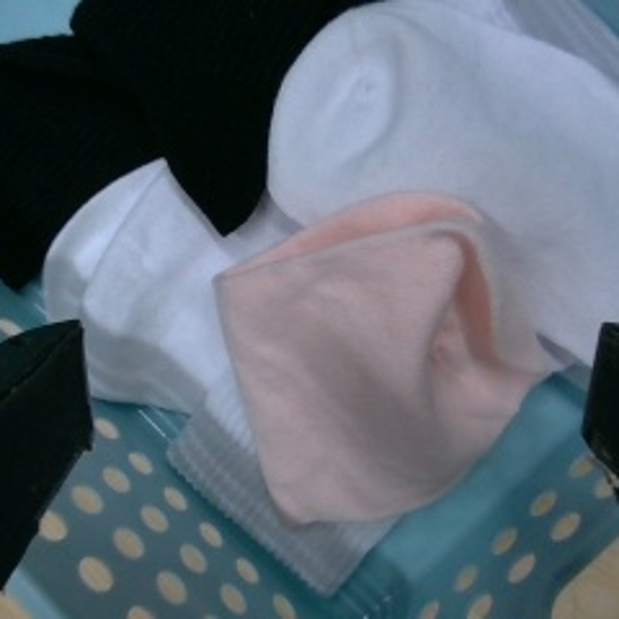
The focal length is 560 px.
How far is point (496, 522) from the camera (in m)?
0.166
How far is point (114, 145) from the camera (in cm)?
18.6
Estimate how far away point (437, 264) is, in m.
0.125
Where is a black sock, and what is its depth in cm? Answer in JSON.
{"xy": [91, 107], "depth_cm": 18.6}
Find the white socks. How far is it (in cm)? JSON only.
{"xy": [545, 168], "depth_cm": 14.7}
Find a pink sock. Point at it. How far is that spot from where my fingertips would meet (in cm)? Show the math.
Where the fingertips would meet: pixel (331, 352), depth ≈ 11.2 cm
Pink sock: pixel (362, 349), depth ≈ 13.8 cm
Forward = object depth - fingertip depth = 13.8 - 11.2 = 2.6 cm
Right of the fingertips ≈ 1.0 cm
Down from the fingertips ≈ 0.1 cm
Distance = √(forward² + right² + down²) = √(2.6² + 1.0² + 0.1²) = 2.8 cm
